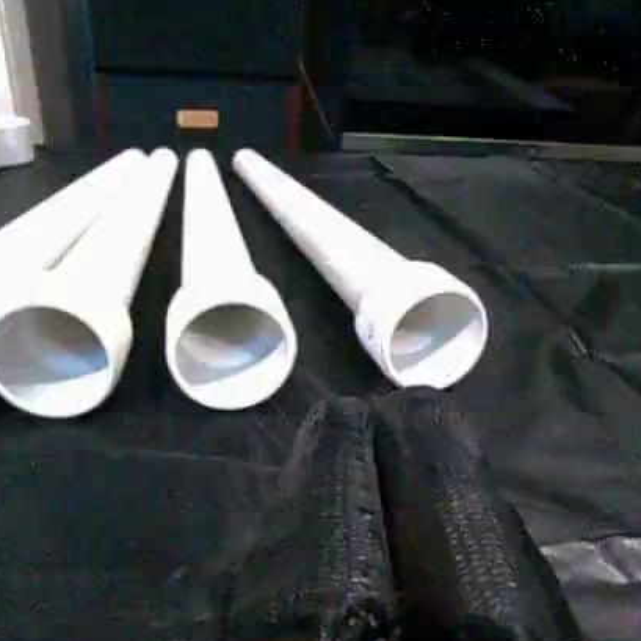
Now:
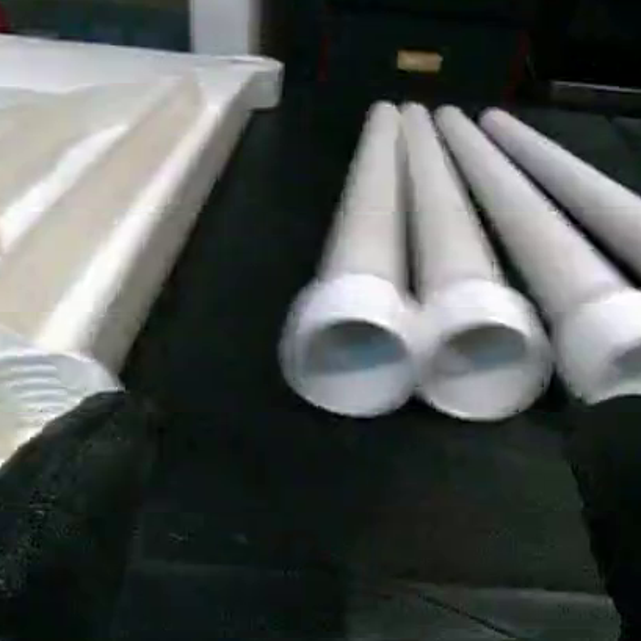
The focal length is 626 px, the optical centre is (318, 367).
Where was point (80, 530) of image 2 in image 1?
on the gripper
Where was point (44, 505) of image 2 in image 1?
on the gripper
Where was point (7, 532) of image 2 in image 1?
on the gripper
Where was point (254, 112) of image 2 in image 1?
out of view
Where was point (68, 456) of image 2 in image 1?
on the gripper
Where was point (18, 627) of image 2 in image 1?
on the gripper
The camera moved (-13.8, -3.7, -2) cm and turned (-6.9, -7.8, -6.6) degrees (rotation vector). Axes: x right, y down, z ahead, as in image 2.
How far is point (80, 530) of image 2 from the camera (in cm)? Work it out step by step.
Same point in image 1: it moves with the camera, so can't triangulate
Depth by eye ~ 7.4 cm
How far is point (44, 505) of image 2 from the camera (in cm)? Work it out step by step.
Same point in image 1: it moves with the camera, so can't triangulate
Depth by eye ~ 6.9 cm
